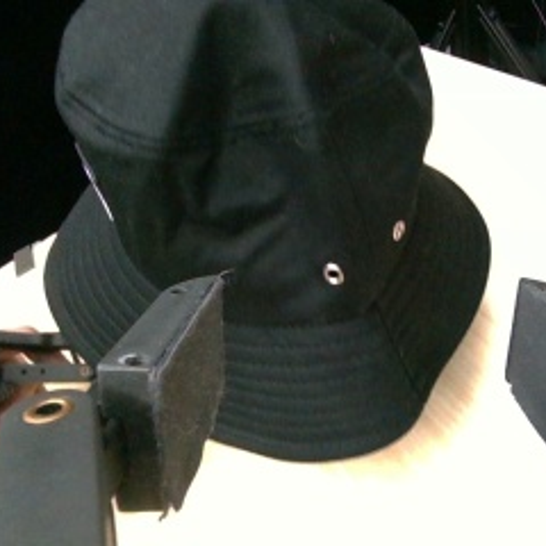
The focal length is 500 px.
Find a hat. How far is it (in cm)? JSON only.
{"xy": [246, 105], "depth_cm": 18.2}
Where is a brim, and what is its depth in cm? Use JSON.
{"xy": [331, 383], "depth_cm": 22.0}
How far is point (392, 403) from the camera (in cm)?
22.3
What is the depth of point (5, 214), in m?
1.135
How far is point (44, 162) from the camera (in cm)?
111.9
